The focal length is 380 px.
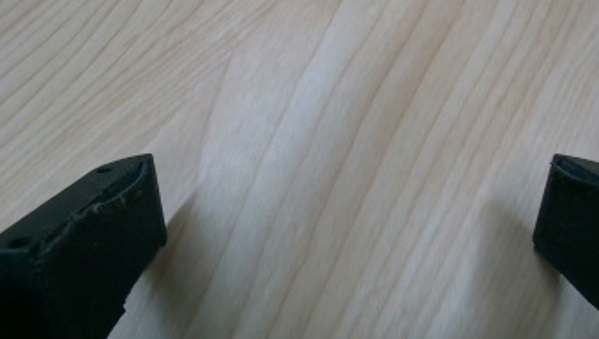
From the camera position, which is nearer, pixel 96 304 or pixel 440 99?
pixel 96 304

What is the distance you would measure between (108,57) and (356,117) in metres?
0.08

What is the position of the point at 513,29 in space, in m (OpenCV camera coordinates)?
(0.068, -0.045, 0.119)

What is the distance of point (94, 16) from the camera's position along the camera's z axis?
129 millimetres

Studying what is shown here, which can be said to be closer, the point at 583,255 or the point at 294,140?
the point at 583,255

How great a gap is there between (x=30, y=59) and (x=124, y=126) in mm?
41

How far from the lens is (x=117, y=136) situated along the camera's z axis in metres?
0.11

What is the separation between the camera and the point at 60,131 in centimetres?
11.1

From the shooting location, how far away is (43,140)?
11.1cm

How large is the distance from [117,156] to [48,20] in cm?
5.8

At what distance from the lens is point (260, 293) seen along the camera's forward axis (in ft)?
0.30

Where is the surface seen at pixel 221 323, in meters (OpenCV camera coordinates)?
(-0.018, 0.036, 0.088)

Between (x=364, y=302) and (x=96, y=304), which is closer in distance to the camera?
(x=96, y=304)

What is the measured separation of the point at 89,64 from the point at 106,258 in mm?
79

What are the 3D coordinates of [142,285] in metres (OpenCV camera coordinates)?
(-0.037, 0.028, 0.093)

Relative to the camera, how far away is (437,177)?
100mm

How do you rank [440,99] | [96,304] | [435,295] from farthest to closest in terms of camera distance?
[440,99] → [435,295] → [96,304]

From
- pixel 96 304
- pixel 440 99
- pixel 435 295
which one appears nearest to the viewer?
pixel 96 304

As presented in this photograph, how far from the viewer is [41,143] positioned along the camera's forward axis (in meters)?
0.11

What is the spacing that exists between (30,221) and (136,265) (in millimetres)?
21

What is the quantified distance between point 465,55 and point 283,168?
6.6 cm

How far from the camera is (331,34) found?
12.1 centimetres

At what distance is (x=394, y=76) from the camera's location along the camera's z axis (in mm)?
114
